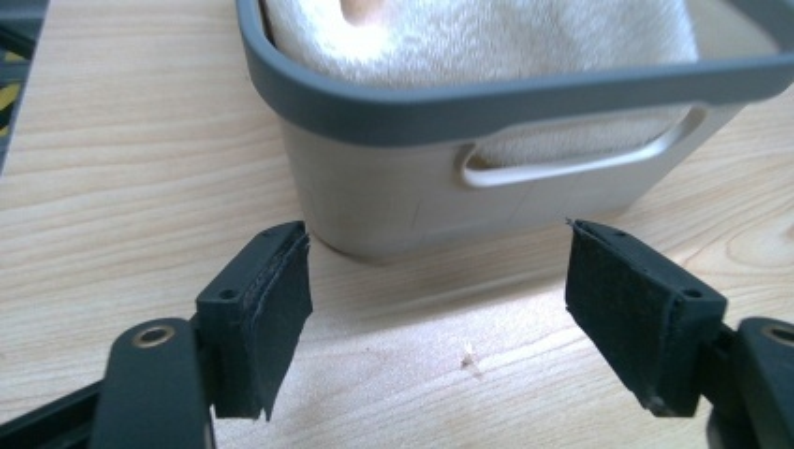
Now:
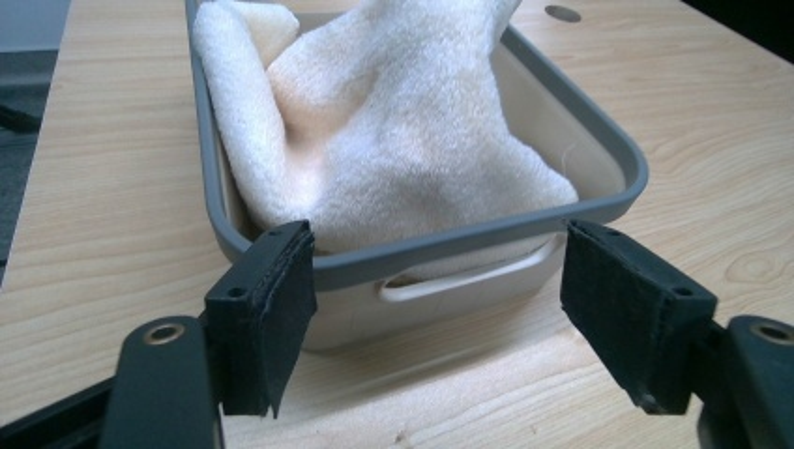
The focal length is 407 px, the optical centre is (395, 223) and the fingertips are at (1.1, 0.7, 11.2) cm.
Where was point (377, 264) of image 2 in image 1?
[466, 114]
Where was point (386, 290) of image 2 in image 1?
[467, 171]
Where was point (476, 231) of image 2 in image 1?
[604, 79]
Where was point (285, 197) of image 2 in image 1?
[342, 33]
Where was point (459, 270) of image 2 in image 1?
[556, 156]
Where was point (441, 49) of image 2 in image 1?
out of view
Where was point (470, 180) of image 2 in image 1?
[603, 8]
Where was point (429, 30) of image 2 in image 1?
out of view
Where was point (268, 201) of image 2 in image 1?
[319, 39]
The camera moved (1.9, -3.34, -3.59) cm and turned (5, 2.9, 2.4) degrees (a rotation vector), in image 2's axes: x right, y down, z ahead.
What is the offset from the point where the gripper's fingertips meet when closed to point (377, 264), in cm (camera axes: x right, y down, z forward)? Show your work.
Match in image 1: (466, 114)
Lens distortion: small
Without the rotation = (466, 114) rotated by (-5, -2.9, -2.4) degrees = (440, 150)
Shift in y = 150 - 264 = -114 px
Pixels from centre = 150 - 223 = -73 px
Depth = (focal length × move down - pixels from centre × move ahead) / shift = (407 × (-3.34) - (-73) × (-3.59)) / (-114) = (-1359.38 - 262.07) / (-114) = -1621.45 / (-114) = 14.2 cm
Right of the camera = (x - centre x) × depth / focal length = (377 - 395) × 14.2 / 407 = -0.6 cm
Down from the camera = (y - centre y) × depth / focal length = (264 - 223) × 14.2 / 407 = 1.4 cm
From the fingertips = (right, down, depth) - fingertips = (-0.6, 1.4, 14.2) - (1.1, 0.7, 11.2) = (-1.7, 0.7, 3.0) cm
Would closing now pinch that exact spot? no
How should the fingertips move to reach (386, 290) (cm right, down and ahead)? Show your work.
Match in image 1: (467, 171)
Lens distortion: small
Without the rotation = (467, 171) rotated by (-5, -2.9, -2.4) degrees = (444, 205)
Shift in y = 205 - 290 = -85 px
Pixels from centre = 205 - 223 = -18 px
Depth = (focal length × move down - pixels from centre × move ahead) / shift = (407 × (-3.34) - (-18) × (-3.59)) / (-85) = (-1359.38 - 64.62) / (-85) = -1424 / (-85) = 16.8 cm
Right of the camera = (x - centre x) × depth / focal length = (386 - 395) × 16.8 / 407 = -0.4 cm
Down from the camera = (y - centre y) × depth / focal length = (290 - 223) × 16.8 / 407 = 2.8 cm
From the fingertips = (right, down, depth) - fingertips = (-0.4, 2.8, 16.8) - (1.1, 0.7, 11.2) = (-1.5, 2.1, 5.6) cm
Would closing now pinch that exact spot? no
